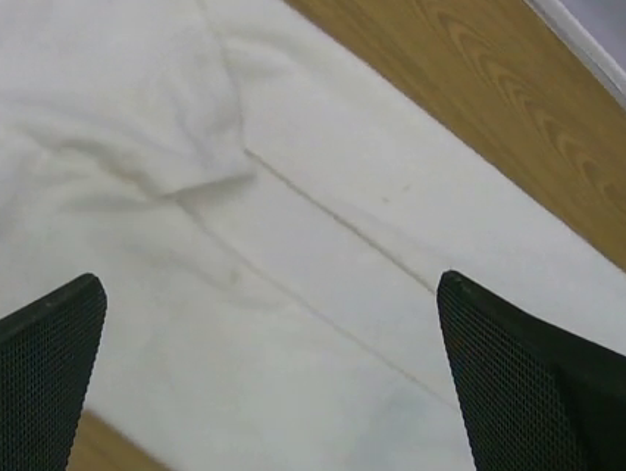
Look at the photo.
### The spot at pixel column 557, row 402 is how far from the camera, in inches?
That's 3 inches.

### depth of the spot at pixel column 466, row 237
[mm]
That's 382 millimetres.

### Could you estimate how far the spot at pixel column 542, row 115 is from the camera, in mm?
411 millimetres or so.

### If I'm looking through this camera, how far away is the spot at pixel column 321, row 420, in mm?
It's 340 millimetres away.

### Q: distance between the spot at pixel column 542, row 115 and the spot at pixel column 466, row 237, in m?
It's about 0.11 metres.

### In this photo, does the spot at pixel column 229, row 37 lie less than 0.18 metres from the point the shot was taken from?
nope

